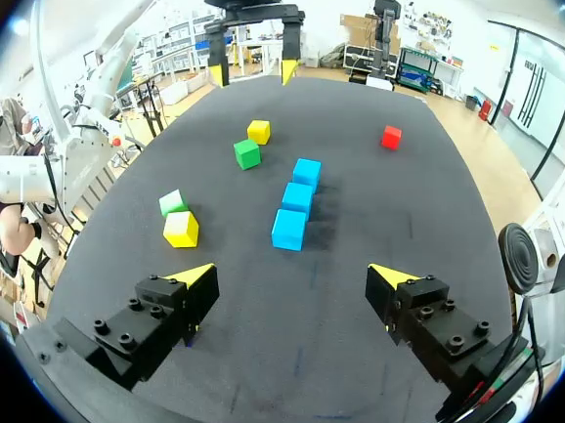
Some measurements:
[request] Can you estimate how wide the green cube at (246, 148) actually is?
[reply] 3.5 cm
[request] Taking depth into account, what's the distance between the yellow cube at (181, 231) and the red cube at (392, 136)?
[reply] 35.0 cm
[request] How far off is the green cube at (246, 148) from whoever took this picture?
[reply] 28.2 cm
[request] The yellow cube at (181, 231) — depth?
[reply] 18.8 cm
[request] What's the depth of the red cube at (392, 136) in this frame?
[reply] 32.9 cm
